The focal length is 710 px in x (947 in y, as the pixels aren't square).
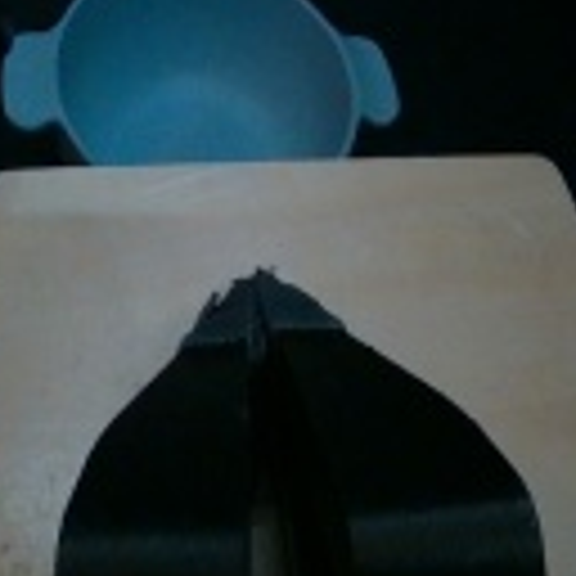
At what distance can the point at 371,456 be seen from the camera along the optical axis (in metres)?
0.086

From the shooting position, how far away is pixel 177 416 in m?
0.093

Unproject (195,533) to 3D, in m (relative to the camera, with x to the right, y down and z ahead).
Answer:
(-0.010, 0.019, 0.074)

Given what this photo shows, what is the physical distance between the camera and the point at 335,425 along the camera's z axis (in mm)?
92

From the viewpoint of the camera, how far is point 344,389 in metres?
0.100

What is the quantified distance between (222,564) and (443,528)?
2.3cm

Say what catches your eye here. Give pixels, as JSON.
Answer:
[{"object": "light blue bowl", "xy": [186, 60]}]

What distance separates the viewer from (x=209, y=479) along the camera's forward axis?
81 millimetres

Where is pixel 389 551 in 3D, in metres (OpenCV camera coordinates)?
(0.010, 0.020, 0.074)

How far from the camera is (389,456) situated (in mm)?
85

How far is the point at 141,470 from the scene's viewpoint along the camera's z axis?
0.269 ft

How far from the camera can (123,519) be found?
7.4cm
